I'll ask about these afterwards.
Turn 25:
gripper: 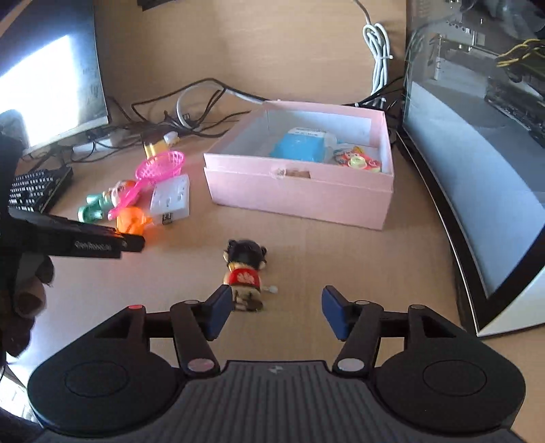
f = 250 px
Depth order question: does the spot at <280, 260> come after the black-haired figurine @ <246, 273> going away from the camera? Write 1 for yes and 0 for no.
1
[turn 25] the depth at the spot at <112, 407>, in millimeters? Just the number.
34
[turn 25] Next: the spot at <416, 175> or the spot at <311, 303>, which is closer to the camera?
spot at <311, 303>
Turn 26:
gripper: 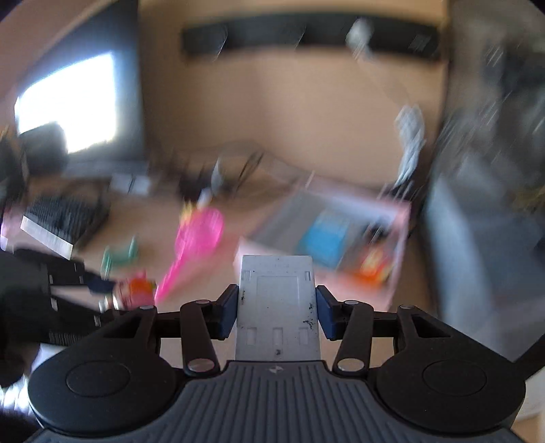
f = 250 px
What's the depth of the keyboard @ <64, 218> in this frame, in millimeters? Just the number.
436
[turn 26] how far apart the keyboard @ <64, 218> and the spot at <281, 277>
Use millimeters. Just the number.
589
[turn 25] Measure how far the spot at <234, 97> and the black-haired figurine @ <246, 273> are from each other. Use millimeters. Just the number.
399
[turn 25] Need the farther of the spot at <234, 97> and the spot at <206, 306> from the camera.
spot at <234, 97>
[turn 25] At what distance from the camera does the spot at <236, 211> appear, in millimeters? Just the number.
288
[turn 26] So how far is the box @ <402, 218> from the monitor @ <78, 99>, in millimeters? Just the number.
738
